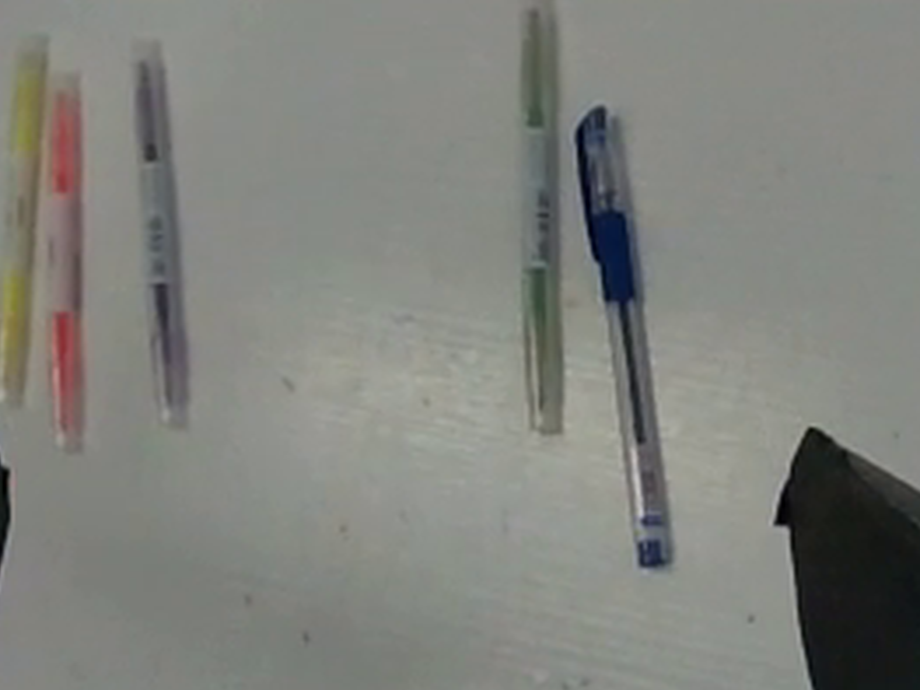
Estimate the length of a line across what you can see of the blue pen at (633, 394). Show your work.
Real size ≈ 14.9 cm
Endpoints: (594, 111), (658, 565)
Size in the image = √((658 - 594)² + (565 - 111)²) = 458 px
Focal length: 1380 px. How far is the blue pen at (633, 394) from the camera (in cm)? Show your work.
Depth = focal length × real size / size in the image = 1380 × 14.9 / 458 = 44.9 cm
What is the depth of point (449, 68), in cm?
49.0
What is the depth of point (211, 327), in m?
0.508
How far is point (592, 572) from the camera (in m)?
0.432
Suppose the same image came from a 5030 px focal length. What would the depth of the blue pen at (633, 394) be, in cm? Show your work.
Depth = focal length × real size / size in the image = 5030 × 14.9 / 458 = 163.6 cm
